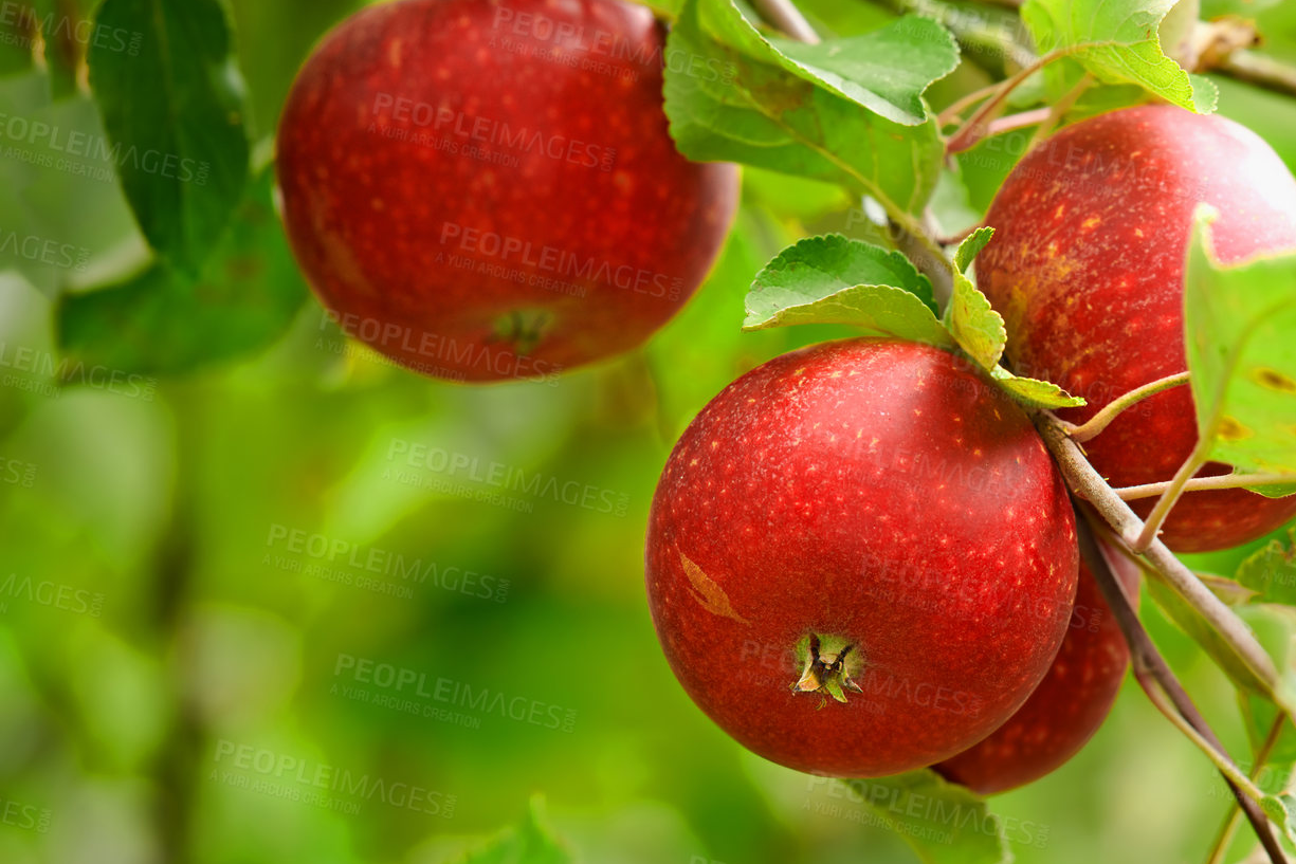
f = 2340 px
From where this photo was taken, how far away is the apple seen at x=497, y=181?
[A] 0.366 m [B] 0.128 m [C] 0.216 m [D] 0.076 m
[A] 0.366 m

